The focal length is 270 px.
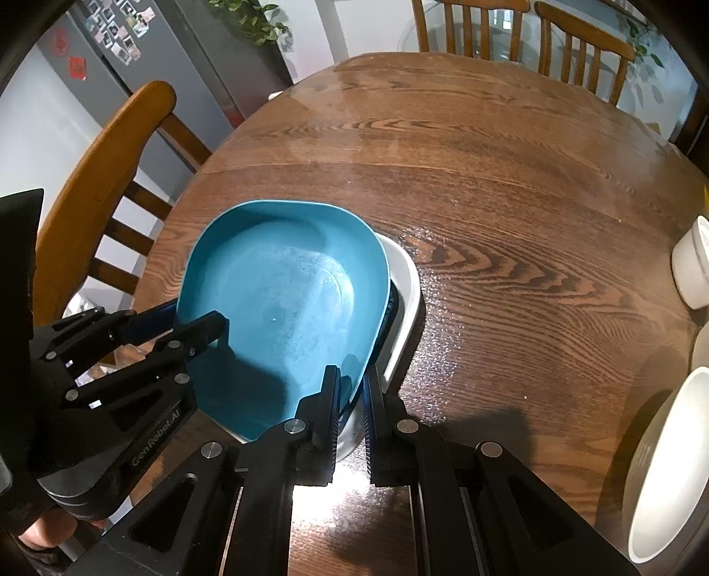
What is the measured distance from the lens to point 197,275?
0.524ft

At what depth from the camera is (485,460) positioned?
0.061m

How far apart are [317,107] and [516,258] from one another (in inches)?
11.34

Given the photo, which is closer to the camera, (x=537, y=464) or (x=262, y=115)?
(x=537, y=464)

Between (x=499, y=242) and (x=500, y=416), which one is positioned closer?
(x=500, y=416)

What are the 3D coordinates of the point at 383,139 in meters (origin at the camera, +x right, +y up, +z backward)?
(0.030, 0.158, -0.230)

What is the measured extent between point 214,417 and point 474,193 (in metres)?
0.245

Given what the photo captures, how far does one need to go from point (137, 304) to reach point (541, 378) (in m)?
0.366

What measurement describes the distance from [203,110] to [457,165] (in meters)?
1.019

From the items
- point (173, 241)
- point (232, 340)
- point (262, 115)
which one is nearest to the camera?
point (232, 340)

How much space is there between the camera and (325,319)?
0.154 m

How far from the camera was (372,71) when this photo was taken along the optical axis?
0.966 feet

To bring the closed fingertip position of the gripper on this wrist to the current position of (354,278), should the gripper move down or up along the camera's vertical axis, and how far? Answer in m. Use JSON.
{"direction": "up", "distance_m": 0.050}

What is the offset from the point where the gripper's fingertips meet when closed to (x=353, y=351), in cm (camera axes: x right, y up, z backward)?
(0.0, 1.1, -1.2)

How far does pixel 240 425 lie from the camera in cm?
14.1

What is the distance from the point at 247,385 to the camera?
152 mm

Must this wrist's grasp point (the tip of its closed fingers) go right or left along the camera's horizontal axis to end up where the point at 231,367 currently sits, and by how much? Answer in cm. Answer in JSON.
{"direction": "left", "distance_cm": 7.6}

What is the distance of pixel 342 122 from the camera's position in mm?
252

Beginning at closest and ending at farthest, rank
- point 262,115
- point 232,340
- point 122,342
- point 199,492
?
1. point 199,492
2. point 122,342
3. point 232,340
4. point 262,115

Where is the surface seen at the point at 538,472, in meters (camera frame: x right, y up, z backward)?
(0.117, -0.107, -0.117)

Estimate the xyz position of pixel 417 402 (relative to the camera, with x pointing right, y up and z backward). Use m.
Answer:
(0.039, -0.059, -0.150)

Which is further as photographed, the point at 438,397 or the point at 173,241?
the point at 173,241

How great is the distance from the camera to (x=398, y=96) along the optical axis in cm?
25.6

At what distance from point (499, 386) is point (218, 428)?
0.627 feet

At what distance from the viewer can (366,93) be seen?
0.887 ft

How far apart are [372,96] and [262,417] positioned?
13.77 inches

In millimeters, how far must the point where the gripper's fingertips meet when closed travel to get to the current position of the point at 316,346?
33
